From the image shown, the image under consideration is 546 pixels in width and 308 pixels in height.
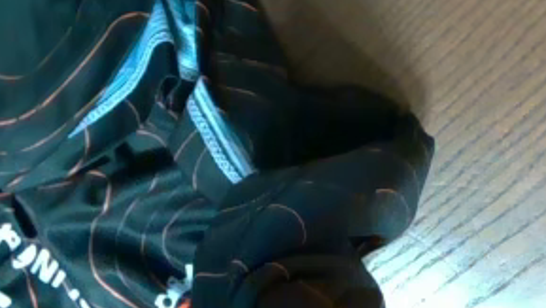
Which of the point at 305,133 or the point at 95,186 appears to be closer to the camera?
the point at 305,133

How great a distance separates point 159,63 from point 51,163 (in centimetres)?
6.2

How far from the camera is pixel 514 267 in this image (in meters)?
0.24

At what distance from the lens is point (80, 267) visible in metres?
0.26

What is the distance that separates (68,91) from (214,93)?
0.06m

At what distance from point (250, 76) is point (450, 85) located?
0.253ft

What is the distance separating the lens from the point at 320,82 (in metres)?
0.25

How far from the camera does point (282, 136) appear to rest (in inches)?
9.17

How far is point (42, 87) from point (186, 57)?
0.06 m

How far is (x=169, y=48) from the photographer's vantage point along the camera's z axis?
0.24 meters

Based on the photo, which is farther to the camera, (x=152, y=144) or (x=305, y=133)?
(x=152, y=144)

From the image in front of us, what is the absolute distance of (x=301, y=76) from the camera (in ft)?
0.82

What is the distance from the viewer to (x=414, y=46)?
9.37 inches

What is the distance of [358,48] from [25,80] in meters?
0.13

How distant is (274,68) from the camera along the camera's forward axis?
238mm

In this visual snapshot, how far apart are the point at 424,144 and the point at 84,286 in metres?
0.16

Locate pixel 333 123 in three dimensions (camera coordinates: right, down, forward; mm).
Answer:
(23, -12, 238)

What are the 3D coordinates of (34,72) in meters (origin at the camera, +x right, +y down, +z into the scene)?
(-0.096, -0.033, 0.243)

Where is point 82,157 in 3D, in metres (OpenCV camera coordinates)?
(-0.080, 0.002, 0.255)

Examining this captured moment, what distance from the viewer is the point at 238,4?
23.8 cm
